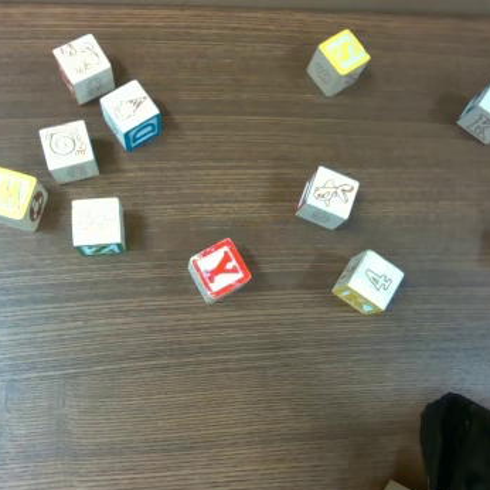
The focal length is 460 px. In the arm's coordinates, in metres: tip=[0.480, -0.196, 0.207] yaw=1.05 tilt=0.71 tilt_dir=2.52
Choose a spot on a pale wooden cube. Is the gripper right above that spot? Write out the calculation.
Pale wooden cube: at (12, 197)
Going straight down, the gripper lands at: (181, 387)
Offset right in the image ≈ -0.112 m
Offset up in the image ≈ 0.115 m
Image right, in the arm's axes = (cos(yaw), sin(yaw)) = (cos(1.05), sin(1.05)) = (0.498, 0.867)
Image up, in the arm's axes = (-sin(yaw), cos(yaw)) = (-0.867, 0.498)
Move = offset right * image right + offset up * image up = -0.112 * (0.498, 0.867) + 0.115 * (-0.867, 0.498) = (-0.155, -0.040) m
New position = tip + move = (0.480, -0.196) + (-0.155, -0.040) = (0.325, -0.236) m
Length of the move = sqrt((-0.155)^2 + (-0.040)^2) = 0.160 m
Lined up (within 0.02 m)? 0.160 >= 0.02, so no
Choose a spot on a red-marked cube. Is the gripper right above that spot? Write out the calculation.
Red-marked cube: at (217, 266)
Going straight down, the gripper lands at: (181, 387)
Offset right in the image ≈ 0.019 m
Offset up in the image ≈ 0.074 m
Image right, in the arm's axes = (cos(yaw), sin(yaw)) = (cos(1.05), sin(1.05)) = (0.498, 0.867)
Image up, in the arm's axes = (-sin(yaw), cos(yaw)) = (-0.867, 0.498)
Move = offset right * image right + offset up * image up = 0.019 * (0.498, 0.867) + 0.074 * (-0.867, 0.498) = (-0.055, 0.053) m
New position = tip + move = (0.480, -0.196) + (-0.055, 0.053) = (0.425, -0.143) m
Length of the move = sqrt((-0.055)^2 + 0.053^2) = 0.076 m
Lined up (within 0.02 m)? 0.076 >= 0.02, so no
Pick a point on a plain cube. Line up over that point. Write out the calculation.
Plain cube: at (88, 77)
Going straight down, the gripper lands at: (181, 387)
Offset right in the image ≈ -0.071 m
Offset up in the image ≈ 0.204 m
Image right, in the arm's axes = (cos(yaw), sin(yaw)) = (cos(1.05), sin(1.05)) = (0.498, 0.867)
Image up, in the arm's axes = (-sin(yaw), cos(yaw)) = (-0.867, 0.498)
Move = offset right * image right + offset up * image up = -0.071 * (0.498, 0.867) + 0.204 * (-0.867, 0.498) = (-0.212, 0.040) m
New position = tip + move = (0.480, -0.196) + (-0.212, 0.040) = (0.268, -0.156) m
Length of the move = sqrt((-0.212)^2 + 0.040^2) = 0.216 m
Lined up to begin with (within 0.02 m)? 0.216 >= 0.02, so no
